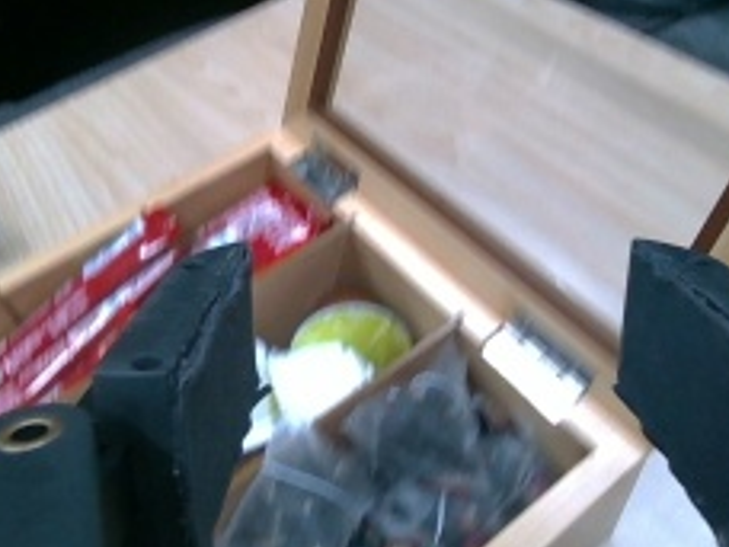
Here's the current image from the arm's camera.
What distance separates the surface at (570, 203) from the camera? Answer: Approximately 9.6 inches.
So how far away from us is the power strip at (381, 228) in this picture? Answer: No power strip in view, so I can't say.
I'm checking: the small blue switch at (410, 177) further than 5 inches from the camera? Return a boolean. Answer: The camera can't see the small blue switch from here.
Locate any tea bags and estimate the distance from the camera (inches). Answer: (407, 494), 9.5 inches
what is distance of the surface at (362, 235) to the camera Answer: Somewhere near 11.7 inches.
